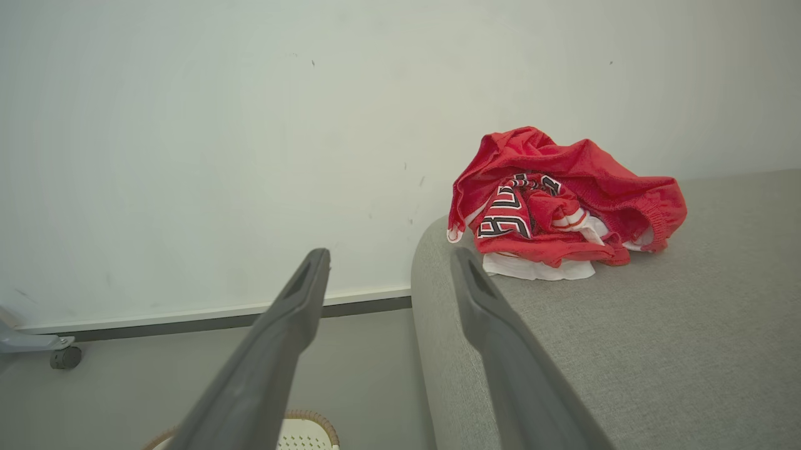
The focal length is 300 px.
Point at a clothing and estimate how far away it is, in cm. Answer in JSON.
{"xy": [552, 204], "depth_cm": 30.9}
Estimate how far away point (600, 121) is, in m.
0.61
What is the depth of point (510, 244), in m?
0.32
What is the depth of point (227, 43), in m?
0.52
